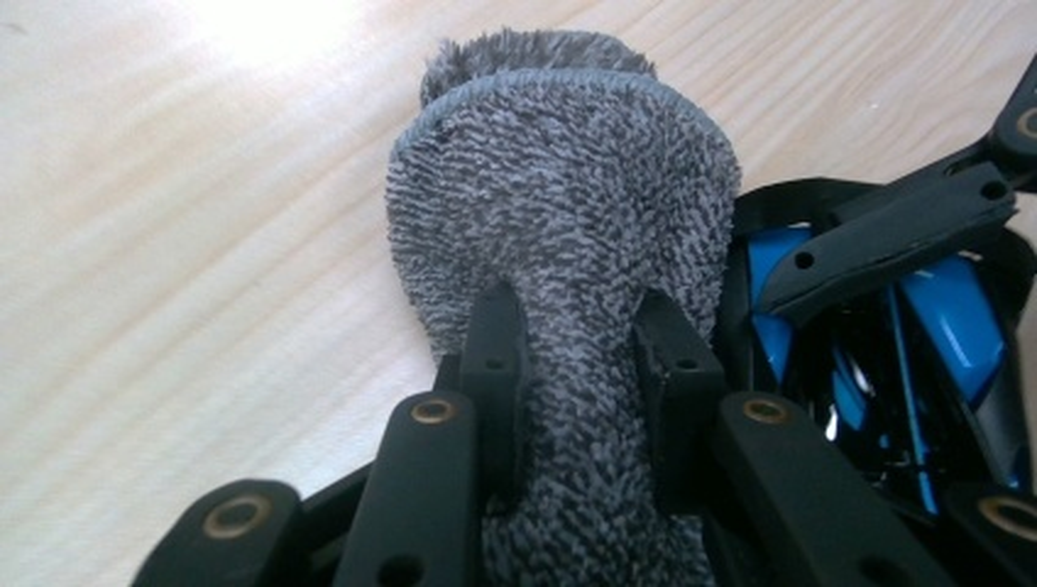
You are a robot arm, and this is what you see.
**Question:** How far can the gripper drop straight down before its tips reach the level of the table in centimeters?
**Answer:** 2.0

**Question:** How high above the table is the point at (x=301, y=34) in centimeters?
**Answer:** 0.0

